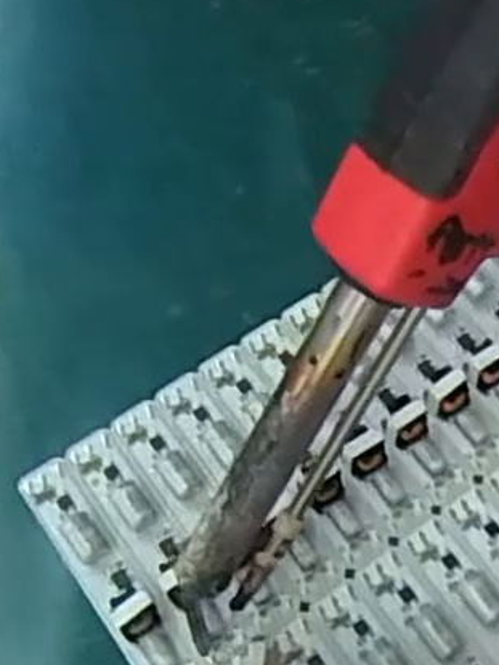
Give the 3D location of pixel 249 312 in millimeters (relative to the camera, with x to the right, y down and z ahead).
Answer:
(0, -6, 317)

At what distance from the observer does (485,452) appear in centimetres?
29.3

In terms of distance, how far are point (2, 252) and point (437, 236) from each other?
0.173 m

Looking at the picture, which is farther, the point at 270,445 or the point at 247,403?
the point at 247,403

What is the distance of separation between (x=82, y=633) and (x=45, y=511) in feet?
0.116

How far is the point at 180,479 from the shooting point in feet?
0.939

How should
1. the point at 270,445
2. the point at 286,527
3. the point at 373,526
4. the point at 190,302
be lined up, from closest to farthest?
the point at 270,445 → the point at 286,527 → the point at 373,526 → the point at 190,302

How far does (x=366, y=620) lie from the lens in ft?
0.899

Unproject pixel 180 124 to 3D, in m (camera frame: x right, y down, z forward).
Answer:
(-0.022, -0.068, 0.351)

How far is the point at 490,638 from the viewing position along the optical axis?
0.882ft

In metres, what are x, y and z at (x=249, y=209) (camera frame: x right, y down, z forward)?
(0.000, -0.039, 0.336)

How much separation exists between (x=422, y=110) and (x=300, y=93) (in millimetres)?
165

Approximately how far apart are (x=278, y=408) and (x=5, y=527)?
0.104 metres

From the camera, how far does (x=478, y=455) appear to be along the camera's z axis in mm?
293

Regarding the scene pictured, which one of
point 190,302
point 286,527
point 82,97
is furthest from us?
point 82,97

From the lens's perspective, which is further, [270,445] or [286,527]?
[286,527]

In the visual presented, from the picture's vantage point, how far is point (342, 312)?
0.218 metres

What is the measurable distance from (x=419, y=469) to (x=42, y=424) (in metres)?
0.108

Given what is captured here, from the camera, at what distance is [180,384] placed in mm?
307

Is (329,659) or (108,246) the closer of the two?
(329,659)

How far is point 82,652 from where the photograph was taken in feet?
0.902

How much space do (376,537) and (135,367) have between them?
0.086m

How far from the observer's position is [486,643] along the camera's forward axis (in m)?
0.269
